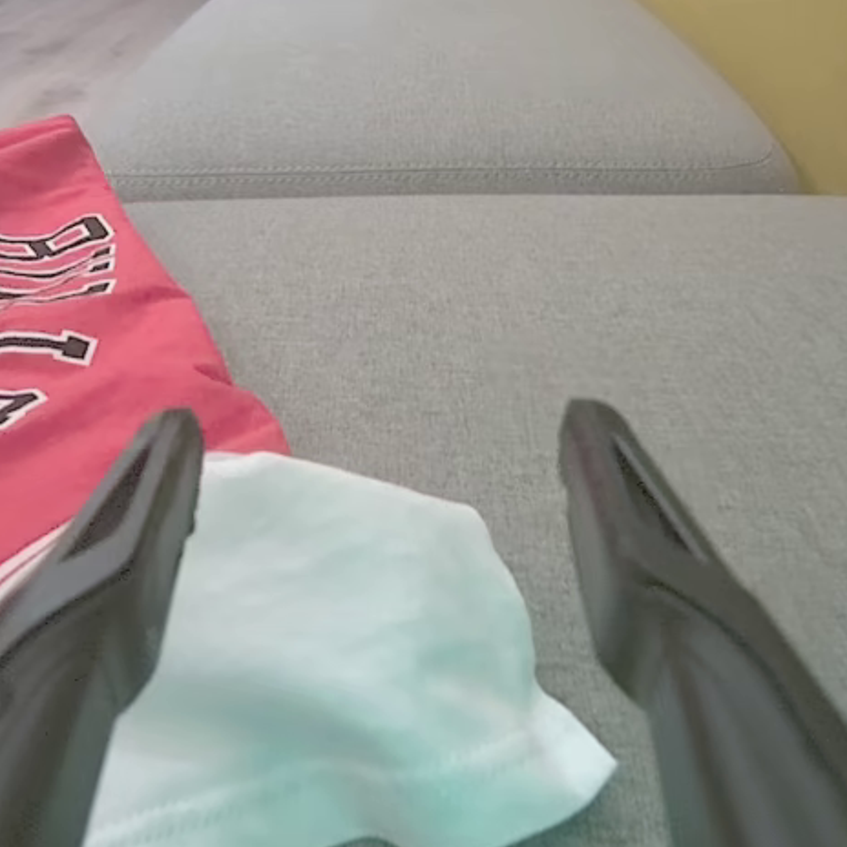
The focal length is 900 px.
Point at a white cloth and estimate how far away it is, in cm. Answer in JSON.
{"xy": [338, 720], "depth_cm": 17.2}
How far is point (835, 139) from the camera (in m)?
0.63
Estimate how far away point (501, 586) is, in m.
0.19
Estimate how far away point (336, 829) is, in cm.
17.2
